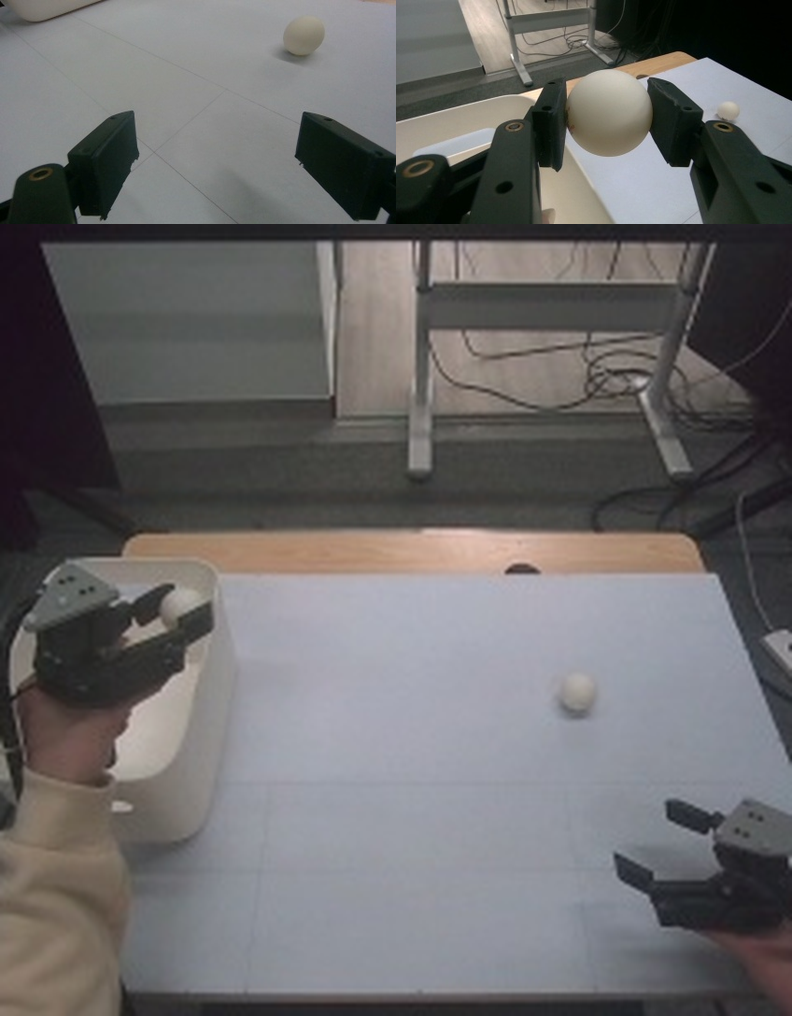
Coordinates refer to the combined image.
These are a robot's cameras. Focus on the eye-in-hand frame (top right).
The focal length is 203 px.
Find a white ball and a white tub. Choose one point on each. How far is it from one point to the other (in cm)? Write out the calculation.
White ball: at (609, 112), depth ≈ 9.9 cm
White tub: at (452, 121), depth ≈ 20.8 cm
Offset across the image ≈ 15.4 cm
Depth offset = 20.8 − 9.9 = 10.9 cm
Total distance = √(offset across the image² + depth offset²) = √(15.4² + 10.9²) = 18.9 cm
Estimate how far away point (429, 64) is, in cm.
153.9
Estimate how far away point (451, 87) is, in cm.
155.4
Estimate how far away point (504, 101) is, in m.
0.221
